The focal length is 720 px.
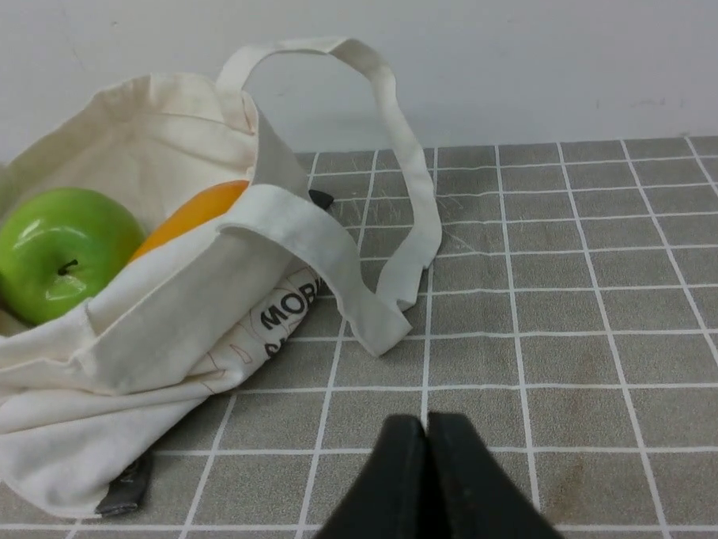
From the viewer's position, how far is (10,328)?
385 millimetres

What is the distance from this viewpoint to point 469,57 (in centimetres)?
54.6

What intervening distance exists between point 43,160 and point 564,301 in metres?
0.31

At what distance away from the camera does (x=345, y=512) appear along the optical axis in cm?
8.5

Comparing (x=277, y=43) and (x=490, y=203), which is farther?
(x=490, y=203)

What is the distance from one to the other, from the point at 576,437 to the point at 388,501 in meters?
0.25

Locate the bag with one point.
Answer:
(141,332)

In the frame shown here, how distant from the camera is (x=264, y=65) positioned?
575mm

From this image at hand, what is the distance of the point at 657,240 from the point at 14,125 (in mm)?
526

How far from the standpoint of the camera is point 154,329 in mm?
328

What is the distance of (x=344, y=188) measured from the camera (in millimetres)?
545

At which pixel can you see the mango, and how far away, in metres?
(194,214), 0.383 metres

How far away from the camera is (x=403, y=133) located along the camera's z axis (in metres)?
0.48

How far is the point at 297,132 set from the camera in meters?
0.61

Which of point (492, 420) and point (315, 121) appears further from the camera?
point (315, 121)

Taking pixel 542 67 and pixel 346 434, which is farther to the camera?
pixel 542 67

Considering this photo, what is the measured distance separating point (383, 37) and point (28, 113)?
308mm

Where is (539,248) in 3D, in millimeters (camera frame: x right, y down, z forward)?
(114, -13, 447)

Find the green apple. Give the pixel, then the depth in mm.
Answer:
[61, 253], 385 mm

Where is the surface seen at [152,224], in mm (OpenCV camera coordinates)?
(-132, -29, 470)
